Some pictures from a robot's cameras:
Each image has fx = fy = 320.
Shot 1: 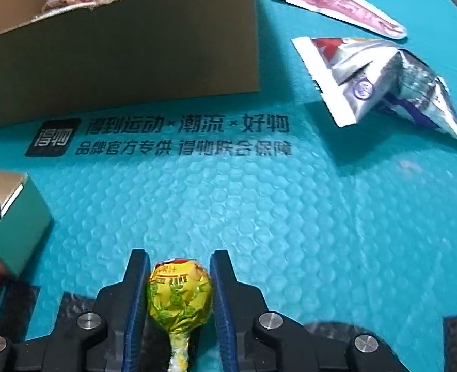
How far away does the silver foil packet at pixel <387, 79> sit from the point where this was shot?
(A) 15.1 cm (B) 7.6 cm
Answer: A
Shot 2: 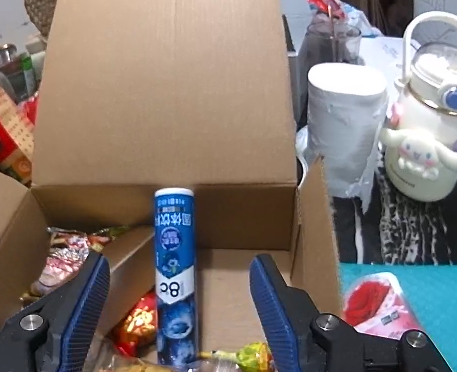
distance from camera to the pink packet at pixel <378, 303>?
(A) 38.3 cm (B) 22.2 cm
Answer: B
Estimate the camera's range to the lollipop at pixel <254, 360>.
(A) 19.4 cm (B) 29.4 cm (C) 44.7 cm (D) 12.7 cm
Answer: A
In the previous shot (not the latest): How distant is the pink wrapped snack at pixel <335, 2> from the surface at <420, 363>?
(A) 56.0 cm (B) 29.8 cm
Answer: B
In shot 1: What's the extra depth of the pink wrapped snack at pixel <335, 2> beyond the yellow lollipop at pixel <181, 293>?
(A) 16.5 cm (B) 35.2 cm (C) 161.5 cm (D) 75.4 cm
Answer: A
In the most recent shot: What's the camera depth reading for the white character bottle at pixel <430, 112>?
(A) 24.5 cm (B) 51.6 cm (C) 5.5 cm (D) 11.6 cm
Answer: A
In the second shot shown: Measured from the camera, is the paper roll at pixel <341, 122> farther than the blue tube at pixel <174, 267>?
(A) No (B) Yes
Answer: B
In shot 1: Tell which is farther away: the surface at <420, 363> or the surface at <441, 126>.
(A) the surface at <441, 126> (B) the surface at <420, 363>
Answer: A
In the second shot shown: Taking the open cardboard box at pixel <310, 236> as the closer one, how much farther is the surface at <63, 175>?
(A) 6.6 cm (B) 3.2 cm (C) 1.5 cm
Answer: A
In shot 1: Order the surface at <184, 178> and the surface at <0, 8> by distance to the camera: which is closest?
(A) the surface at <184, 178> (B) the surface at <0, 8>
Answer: A
